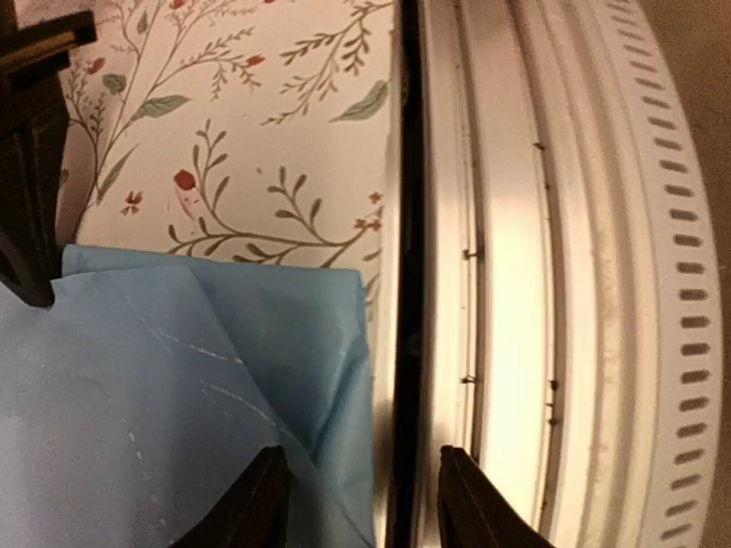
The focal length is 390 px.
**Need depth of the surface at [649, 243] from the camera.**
12.2 centimetres.

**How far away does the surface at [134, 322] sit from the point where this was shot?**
11.6 centimetres.

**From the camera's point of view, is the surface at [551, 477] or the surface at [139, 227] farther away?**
The surface at [139, 227].

